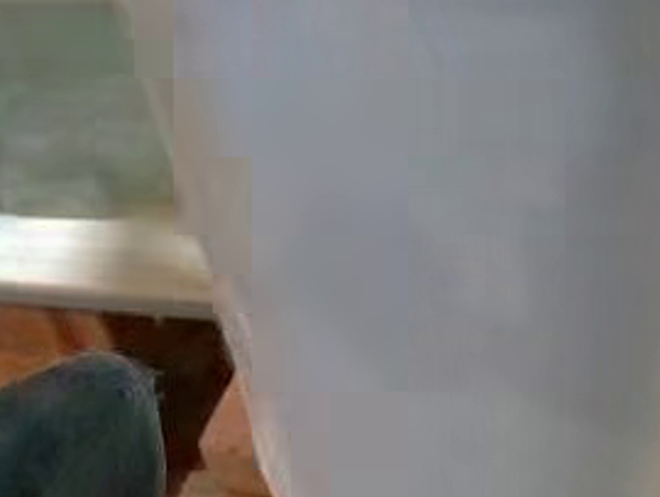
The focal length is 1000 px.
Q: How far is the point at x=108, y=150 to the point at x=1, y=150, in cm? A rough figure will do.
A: 10 centimetres
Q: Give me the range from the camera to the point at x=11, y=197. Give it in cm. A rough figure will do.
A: 92 centimetres
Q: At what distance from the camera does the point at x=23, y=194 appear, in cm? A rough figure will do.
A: 92 centimetres
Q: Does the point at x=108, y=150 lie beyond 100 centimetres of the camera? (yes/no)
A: no
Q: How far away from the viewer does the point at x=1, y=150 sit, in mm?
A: 890 millimetres
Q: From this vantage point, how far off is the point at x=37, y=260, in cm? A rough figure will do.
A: 89 centimetres
